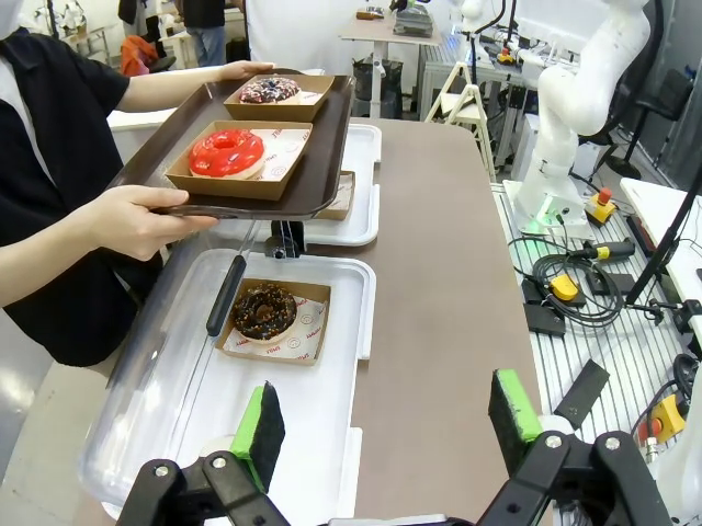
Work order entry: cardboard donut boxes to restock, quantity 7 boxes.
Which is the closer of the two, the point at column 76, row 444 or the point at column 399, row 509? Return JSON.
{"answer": "point at column 399, row 509"}
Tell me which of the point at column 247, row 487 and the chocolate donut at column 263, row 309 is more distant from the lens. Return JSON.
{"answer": "chocolate donut at column 263, row 309"}
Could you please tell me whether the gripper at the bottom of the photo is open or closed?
It is open.
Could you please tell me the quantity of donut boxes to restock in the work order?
7 boxes
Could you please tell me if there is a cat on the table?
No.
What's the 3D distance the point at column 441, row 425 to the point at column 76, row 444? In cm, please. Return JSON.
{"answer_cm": 143.2}
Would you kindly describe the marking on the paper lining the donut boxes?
The white paper is printed with red lettering.
